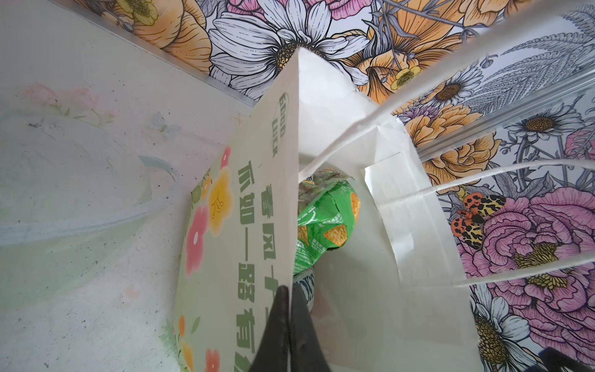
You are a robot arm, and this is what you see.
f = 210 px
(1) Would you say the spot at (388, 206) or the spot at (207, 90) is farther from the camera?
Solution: spot at (207, 90)
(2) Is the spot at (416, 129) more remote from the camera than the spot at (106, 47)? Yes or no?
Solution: yes
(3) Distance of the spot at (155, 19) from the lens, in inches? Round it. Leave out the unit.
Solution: 14
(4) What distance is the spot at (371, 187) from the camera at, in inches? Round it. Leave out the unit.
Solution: 8
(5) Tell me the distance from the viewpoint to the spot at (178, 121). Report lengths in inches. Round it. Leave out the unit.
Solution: 14
